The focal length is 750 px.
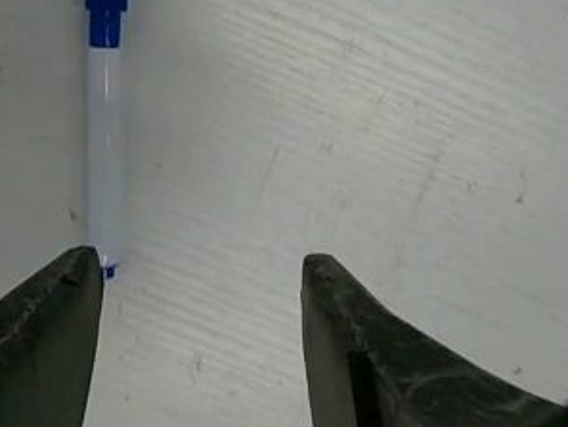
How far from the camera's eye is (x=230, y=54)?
223 mm

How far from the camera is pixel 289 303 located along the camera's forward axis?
248mm

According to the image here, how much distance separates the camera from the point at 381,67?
9.09 inches

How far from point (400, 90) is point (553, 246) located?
76 mm

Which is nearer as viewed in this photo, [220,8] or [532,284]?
[220,8]

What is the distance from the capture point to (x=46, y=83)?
0.709 feet

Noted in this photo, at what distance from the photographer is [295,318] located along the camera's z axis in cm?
25.0

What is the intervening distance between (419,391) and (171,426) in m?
0.19

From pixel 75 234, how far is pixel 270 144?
0.07 metres

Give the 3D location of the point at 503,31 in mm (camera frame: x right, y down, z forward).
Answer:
(67, -56, 233)

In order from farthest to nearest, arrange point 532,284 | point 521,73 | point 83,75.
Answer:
point 532,284, point 521,73, point 83,75

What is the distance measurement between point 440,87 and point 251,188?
2.62 inches

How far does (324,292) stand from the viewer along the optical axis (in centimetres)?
12.1

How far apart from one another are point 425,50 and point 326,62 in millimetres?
31

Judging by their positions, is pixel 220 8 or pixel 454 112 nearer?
pixel 220 8

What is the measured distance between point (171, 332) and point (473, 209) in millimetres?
106

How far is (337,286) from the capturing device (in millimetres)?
123

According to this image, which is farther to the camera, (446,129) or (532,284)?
(532,284)

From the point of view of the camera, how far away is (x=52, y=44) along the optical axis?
213 millimetres

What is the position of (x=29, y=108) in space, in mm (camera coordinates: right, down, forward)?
(-76, -31, 217)

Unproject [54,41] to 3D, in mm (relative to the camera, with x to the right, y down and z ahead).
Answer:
(-67, -50, 213)

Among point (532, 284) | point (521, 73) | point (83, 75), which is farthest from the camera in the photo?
point (532, 284)

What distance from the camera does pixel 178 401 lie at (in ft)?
0.83
